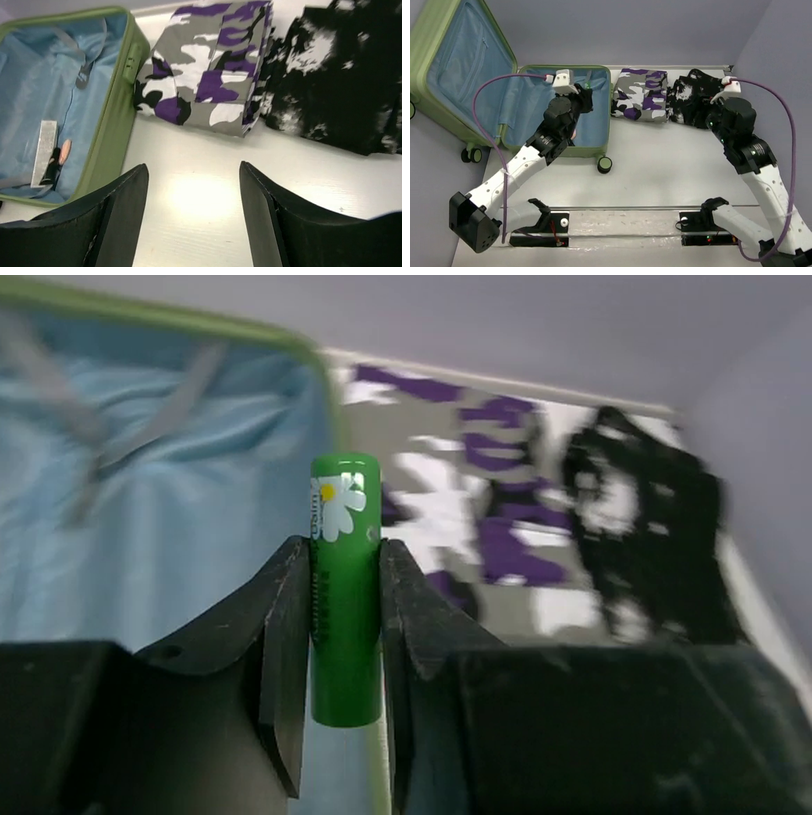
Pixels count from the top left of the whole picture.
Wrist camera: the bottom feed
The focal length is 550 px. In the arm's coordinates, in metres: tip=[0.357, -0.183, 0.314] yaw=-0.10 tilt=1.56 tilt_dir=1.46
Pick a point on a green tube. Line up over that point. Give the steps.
Green tube: pixel (345, 595)
Where the gripper would land: (348, 550)
Offset right in the image ≈ -0.003 m
Offset up in the image ≈ -0.017 m
Image right, in the arm's axes = (cos(yaw), sin(yaw)) = (cos(-0.10), sin(-0.10)) = (0.995, -0.100)
Image up, in the arm's axes = (-sin(yaw), cos(yaw)) = (0.100, 0.995)
Move = offset right · image right + offset up · image up = -0.003 · (0.995, -0.100) + (-0.017) · (0.100, 0.995) = (-0.005, -0.017) m
Goal = tip + move = (0.357, -0.183) + (-0.005, -0.017) = (0.352, -0.200) m
Length of the move = √((-0.005)² + (-0.017)²) = 0.018 m
Lined up already (within 0.02 m)? 0.018 < 0.02, so yes
